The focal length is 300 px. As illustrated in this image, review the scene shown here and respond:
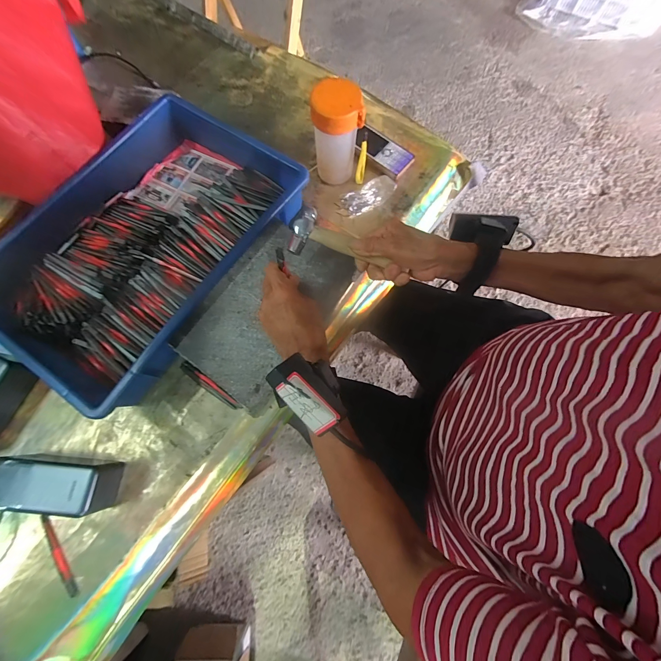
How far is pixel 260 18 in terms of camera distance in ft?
5.046

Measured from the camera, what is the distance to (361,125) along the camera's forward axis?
410mm

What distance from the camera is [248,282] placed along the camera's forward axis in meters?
0.403

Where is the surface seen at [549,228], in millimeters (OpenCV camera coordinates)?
(798, -372, 1086)

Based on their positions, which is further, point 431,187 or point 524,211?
point 524,211

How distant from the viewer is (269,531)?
82.4cm

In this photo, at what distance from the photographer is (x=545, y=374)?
254 millimetres

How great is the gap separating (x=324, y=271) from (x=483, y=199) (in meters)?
1.018

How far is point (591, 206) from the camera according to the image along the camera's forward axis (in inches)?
43.73

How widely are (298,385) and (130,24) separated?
0.879 m

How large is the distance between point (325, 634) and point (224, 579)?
0.960 feet

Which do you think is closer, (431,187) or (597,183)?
(431,187)

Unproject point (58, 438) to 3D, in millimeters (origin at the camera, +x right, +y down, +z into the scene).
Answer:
(-362, 143, 396)

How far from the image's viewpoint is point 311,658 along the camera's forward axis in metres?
0.737

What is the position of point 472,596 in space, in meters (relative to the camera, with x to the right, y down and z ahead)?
(0.090, 0.168, 0.188)

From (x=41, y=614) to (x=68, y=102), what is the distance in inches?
25.29

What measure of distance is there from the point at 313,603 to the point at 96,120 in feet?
3.663

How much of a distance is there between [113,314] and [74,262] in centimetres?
10.5

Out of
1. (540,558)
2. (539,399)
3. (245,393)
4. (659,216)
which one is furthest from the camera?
(659,216)

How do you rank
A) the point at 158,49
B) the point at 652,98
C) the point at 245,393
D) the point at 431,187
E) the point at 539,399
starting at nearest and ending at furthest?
the point at 539,399, the point at 245,393, the point at 431,187, the point at 158,49, the point at 652,98

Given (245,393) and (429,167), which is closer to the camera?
(245,393)

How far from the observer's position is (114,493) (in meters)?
0.369

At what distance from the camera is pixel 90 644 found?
34.2cm
